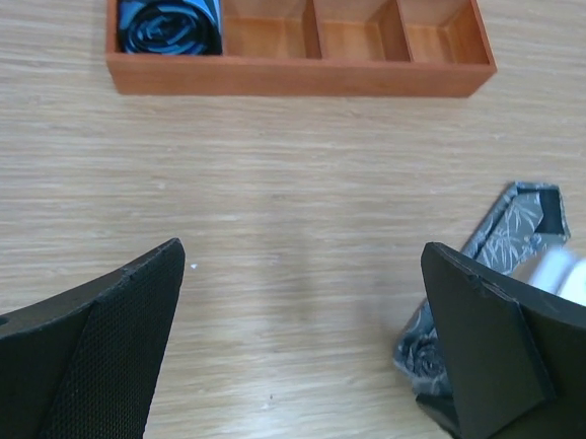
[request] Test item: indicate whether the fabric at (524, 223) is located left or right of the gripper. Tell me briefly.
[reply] Hmm, right.
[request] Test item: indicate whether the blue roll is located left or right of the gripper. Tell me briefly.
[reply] Hmm, left.
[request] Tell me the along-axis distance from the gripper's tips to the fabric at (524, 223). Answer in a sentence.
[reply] I'd say 14.5 centimetres.
